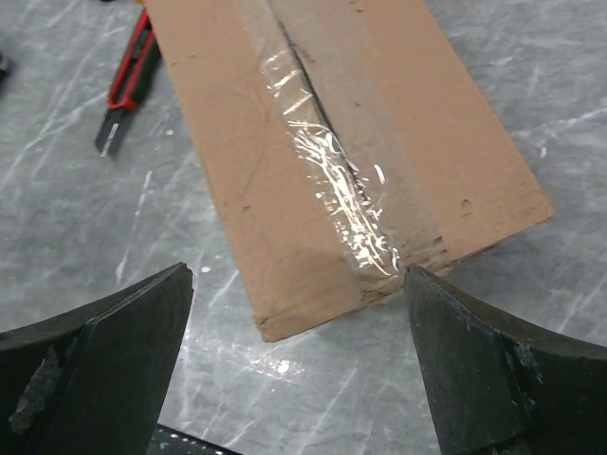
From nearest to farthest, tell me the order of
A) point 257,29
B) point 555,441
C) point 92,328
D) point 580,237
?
point 555,441
point 92,328
point 257,29
point 580,237

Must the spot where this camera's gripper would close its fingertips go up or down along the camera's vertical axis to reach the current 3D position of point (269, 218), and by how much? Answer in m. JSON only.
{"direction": "up", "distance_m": 0.022}

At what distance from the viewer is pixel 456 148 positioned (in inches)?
7.75

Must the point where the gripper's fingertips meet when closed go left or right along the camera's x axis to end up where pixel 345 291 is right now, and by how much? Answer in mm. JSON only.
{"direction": "right", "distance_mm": 24}

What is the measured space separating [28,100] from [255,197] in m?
0.368

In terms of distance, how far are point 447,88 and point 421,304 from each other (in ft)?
0.437

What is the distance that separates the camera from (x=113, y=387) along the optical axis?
0.092 meters

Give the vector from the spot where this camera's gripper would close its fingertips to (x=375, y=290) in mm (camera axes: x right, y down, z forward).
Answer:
(38, 15, 42)

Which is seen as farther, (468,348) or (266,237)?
(266,237)

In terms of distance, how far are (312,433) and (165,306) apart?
8.40 inches

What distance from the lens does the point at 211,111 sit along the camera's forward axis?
235mm

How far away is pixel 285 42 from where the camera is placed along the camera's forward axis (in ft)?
0.761

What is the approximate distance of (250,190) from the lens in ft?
0.719

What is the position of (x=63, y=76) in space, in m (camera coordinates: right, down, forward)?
(-0.276, -0.166, 0.411)

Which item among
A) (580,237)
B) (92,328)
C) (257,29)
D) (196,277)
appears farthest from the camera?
(196,277)

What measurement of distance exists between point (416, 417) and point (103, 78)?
442 millimetres

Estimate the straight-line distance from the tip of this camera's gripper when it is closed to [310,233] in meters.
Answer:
0.058

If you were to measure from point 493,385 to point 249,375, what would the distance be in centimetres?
25.7

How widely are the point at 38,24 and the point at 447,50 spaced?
478mm

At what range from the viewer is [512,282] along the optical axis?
0.273 m

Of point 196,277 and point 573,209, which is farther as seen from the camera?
point 196,277

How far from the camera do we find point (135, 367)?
0.337 feet

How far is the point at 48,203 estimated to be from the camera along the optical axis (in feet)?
1.251

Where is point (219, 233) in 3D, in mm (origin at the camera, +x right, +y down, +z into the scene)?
(-81, 7, 332)

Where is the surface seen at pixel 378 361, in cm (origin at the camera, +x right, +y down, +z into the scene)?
(5.2, 10.4, 28.3)

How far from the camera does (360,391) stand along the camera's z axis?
281 mm

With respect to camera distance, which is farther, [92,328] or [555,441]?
[92,328]
